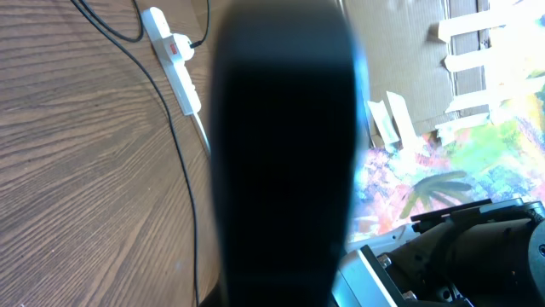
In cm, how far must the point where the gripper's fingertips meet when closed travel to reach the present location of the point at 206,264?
43.2

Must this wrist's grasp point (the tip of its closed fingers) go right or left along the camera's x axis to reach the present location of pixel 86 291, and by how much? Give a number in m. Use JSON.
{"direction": "left", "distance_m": 0.168}

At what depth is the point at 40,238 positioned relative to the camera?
0.22 meters

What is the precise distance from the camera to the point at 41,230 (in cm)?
22.6

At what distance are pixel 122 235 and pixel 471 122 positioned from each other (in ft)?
3.75

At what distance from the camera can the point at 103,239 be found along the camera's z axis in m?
0.28

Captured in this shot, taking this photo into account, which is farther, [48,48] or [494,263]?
[48,48]

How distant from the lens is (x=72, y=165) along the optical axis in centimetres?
27.4

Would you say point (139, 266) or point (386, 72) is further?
point (386, 72)

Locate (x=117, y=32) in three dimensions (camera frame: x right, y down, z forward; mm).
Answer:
(-232, -180, 408)

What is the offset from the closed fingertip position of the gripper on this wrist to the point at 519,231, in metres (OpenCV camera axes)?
(0.138, 0.009, 0.057)

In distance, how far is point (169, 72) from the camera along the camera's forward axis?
1.745 ft

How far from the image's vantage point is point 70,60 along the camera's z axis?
0.31 m

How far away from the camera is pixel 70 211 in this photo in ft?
0.84

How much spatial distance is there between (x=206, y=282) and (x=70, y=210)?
0.28 m

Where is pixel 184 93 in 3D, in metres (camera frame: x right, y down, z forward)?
(-0.176, -0.121, 0.549)

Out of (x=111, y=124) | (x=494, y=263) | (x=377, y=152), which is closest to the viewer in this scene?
(x=494, y=263)

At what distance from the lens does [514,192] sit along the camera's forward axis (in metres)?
1.08

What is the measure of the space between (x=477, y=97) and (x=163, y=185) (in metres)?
1.06

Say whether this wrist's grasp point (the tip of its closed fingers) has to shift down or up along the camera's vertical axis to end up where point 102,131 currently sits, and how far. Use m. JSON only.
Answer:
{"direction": "up", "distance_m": 0.060}

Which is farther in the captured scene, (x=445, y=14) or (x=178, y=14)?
(x=445, y=14)

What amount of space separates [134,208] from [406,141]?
0.98 m

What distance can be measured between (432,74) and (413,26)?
6.97 inches

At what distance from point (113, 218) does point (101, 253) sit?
41 mm

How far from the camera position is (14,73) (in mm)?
242

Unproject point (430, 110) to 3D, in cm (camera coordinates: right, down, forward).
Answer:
(56.4, -15.7, 98.7)

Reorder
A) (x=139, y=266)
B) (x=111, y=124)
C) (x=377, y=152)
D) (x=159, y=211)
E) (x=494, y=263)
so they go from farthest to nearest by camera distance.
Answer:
(x=377, y=152)
(x=159, y=211)
(x=111, y=124)
(x=494, y=263)
(x=139, y=266)
